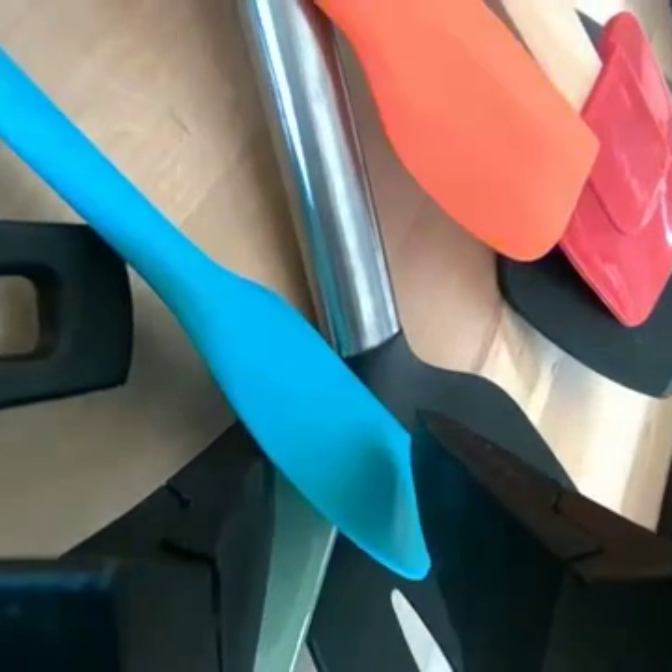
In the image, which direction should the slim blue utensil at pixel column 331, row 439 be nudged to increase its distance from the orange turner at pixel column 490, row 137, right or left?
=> Left
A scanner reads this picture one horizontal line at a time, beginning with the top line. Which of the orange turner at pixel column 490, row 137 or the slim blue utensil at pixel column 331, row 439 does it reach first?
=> The orange turner
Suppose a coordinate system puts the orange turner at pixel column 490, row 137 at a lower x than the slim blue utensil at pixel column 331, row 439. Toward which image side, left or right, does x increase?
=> Left
